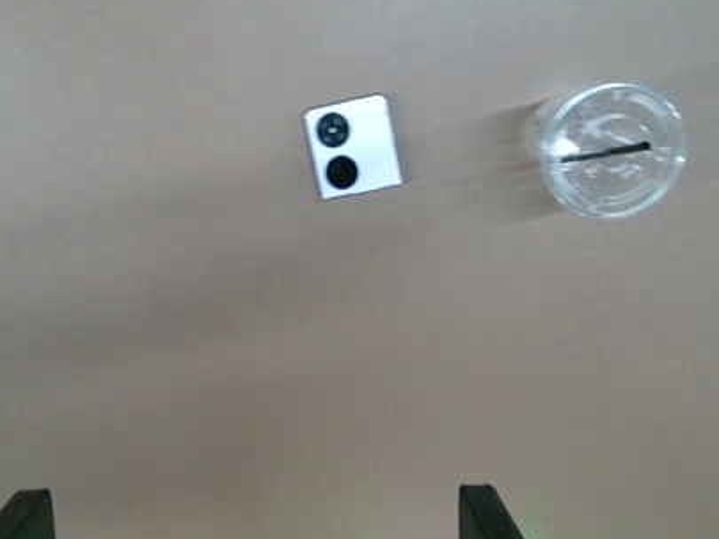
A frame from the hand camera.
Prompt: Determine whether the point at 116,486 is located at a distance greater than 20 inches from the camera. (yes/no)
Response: Yes.

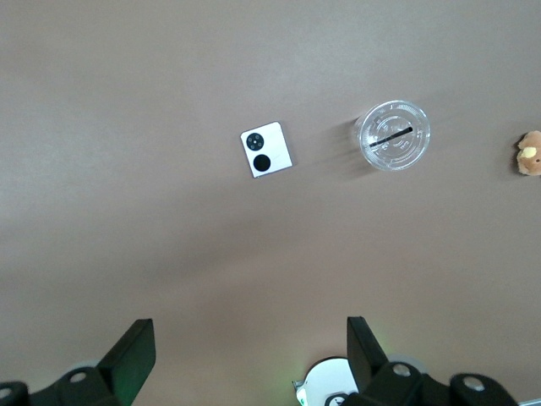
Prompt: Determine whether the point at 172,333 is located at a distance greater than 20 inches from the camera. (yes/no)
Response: Yes.

